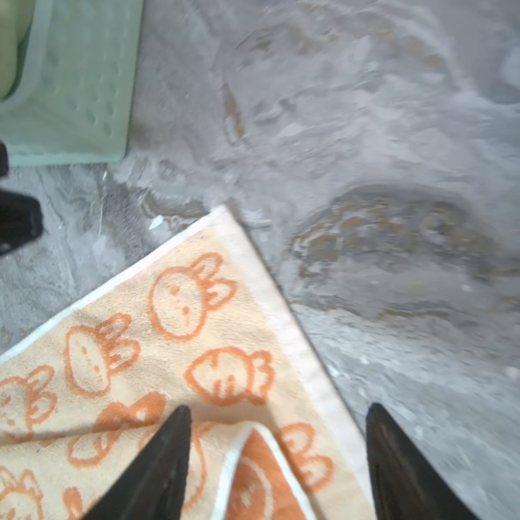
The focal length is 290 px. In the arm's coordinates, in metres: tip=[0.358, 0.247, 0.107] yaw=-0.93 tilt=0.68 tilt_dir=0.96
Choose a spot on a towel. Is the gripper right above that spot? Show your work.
Towel: at (186, 333)
Going straight down, the gripper lands at: (310, 367)
Gap right in the image ~ -0.086 m
Gap up in the image ~ 0.018 m
Image right, in the arm's axes = (cos(yaw), sin(yaw)) = (cos(-0.93), sin(-0.93)) = (0.598, -0.802)
Image up, in the arm's axes = (-sin(yaw), cos(yaw)) = (0.802, 0.598)
Move = gap right * image right + gap up * image up = -0.086 * (0.598, -0.802) + 0.018 * (0.802, 0.598) = (-0.037, 0.080) m
Target = tip + move = (0.358, 0.247) + (-0.037, 0.080) = (0.321, 0.327) m
Distance to move = sqrt((-0.037)**2 + 0.080**2) = 0.088 m
Lined up (within 0.02 m)? 0.088 >= 0.02, so no
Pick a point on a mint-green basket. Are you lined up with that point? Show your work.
Mint-green basket: at (59, 121)
Going straight down, the gripper lands at: (310, 367)
Gap right in the image ~ -0.138 m
Gap up in the image ~ 0.136 m
Image right, in the arm's axes = (cos(yaw), sin(yaw)) = (cos(-0.93), sin(-0.93)) = (0.598, -0.802)
Image up, in the arm's axes = (-sin(yaw), cos(yaw)) = (0.802, 0.598)
Move = gap right * image right + gap up * image up = -0.138 * (0.598, -0.802) + 0.136 * (0.802, 0.598) = (0.027, 0.192) m
Target = tip + move = (0.358, 0.247) + (0.027, 0.192) = (0.385, 0.439) m
Distance to move = sqrt(0.027**2 + 0.192**2) = 0.194 m
Lined up (within 0.02 m)? 0.194 >= 0.02, so no
